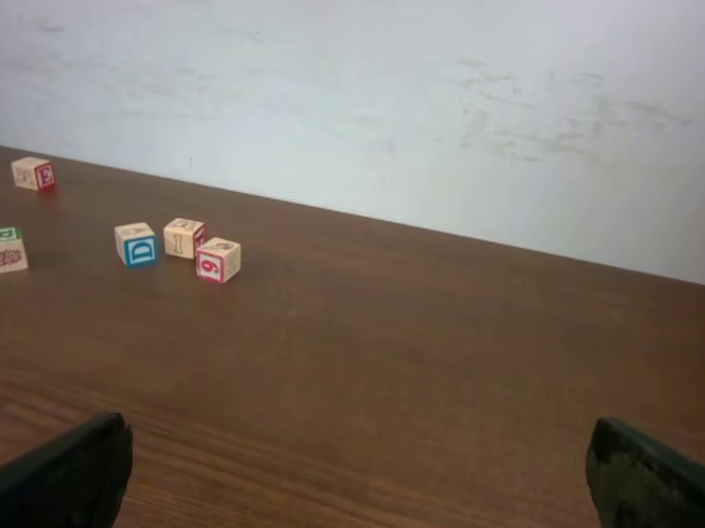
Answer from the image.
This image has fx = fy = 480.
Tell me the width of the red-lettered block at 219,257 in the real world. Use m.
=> Around 0.041 m
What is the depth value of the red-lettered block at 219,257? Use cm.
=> Around 44.6 cm
